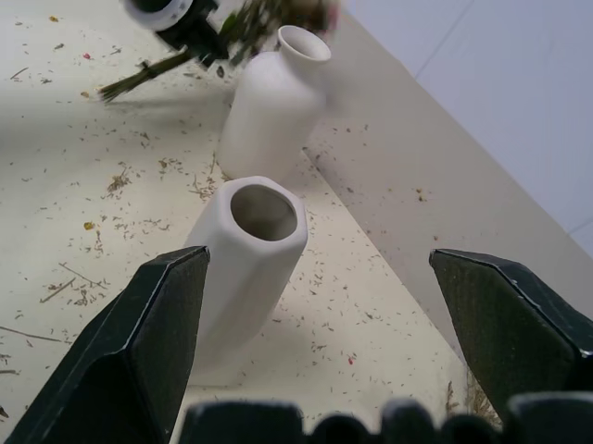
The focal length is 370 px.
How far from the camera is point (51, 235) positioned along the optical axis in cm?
25.2

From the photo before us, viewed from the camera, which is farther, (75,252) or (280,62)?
(280,62)

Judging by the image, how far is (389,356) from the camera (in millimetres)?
306

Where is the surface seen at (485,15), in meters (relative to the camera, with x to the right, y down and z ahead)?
(0.318, -0.340, 0.596)

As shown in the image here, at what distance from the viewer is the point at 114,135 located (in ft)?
1.08

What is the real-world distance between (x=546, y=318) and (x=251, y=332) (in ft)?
0.47

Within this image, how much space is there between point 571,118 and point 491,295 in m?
0.62

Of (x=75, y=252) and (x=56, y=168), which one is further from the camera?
(x=56, y=168)

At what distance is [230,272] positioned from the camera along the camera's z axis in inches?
5.80

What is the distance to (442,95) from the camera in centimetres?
69.1

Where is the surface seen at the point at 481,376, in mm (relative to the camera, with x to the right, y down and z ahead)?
(43, 35, 82)

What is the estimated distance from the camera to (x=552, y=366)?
61mm

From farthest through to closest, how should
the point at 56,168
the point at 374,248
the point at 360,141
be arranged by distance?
the point at 360,141 > the point at 374,248 > the point at 56,168

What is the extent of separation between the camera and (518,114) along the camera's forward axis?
597 mm

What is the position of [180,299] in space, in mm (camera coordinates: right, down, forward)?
(-25, 17, 80)

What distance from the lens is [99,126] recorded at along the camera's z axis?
328 millimetres

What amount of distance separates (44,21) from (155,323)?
0.45 meters

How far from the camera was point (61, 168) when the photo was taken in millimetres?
286

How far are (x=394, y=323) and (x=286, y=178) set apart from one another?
0.18 metres

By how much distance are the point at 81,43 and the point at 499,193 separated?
600 millimetres

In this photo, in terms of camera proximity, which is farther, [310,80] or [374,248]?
[374,248]

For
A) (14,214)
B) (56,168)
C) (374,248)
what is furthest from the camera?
(374,248)

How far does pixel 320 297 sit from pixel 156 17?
0.26 m
